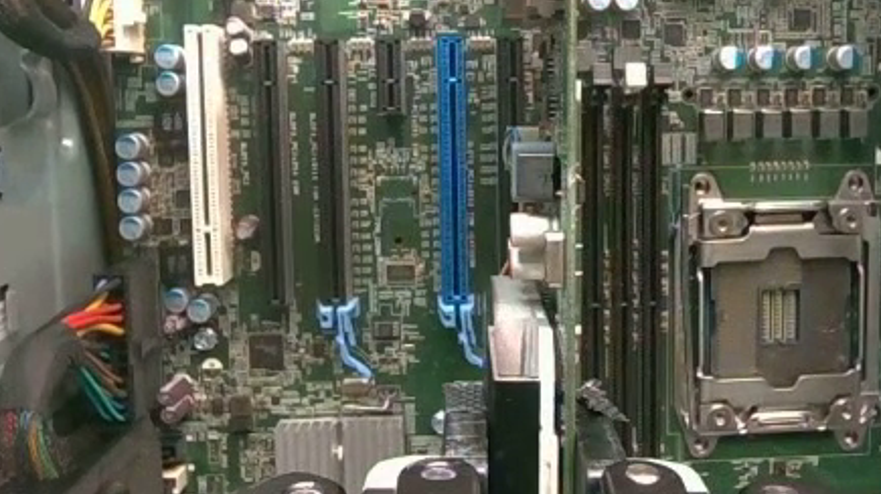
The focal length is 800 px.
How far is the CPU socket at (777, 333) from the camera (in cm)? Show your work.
Physical size ≈ 8.3 cm
Opposite edges: (776, 204), (779, 433)
Size in the image = √((779 - 776)² + (433 - 204)²) = 229 px
Depth = focal length · physical size / size in the image = 800 · 8.3 / 229 = 29.0 cm
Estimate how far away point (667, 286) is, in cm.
28.2
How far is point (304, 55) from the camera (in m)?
0.273
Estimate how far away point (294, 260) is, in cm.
27.6
